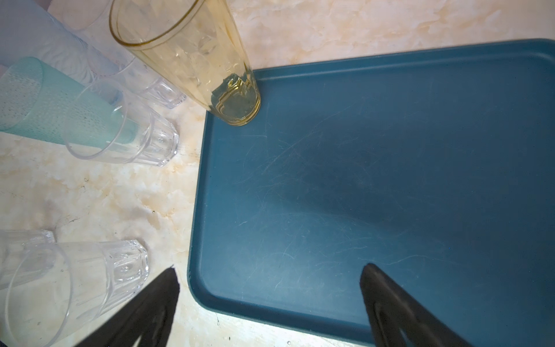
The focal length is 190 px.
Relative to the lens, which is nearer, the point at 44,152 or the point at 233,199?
the point at 233,199

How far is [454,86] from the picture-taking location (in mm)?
201

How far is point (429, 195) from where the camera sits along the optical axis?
7.39 inches

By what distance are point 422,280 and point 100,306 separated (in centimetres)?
31.1

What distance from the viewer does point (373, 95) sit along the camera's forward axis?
0.718ft

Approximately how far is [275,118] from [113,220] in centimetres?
26.6

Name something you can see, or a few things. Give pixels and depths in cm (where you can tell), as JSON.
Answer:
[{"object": "tall amber glass", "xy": [192, 54]}, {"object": "dark teal tray", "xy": [360, 180], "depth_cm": 20.5}, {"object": "teal glass", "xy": [60, 110]}]

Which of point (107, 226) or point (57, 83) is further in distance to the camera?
point (107, 226)

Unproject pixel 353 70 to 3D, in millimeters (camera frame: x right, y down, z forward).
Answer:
(99, -104, 230)

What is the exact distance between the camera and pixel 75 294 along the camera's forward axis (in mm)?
178

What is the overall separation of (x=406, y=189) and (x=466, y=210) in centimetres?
5.0

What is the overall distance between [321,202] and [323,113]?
96 millimetres

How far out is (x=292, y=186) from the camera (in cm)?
22.1

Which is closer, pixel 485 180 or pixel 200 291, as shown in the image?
pixel 485 180

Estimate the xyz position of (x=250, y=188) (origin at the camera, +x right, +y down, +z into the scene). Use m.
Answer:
(-0.023, 0.027, 0.233)

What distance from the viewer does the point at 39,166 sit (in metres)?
0.338

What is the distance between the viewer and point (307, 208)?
213 millimetres

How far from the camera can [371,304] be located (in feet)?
0.287
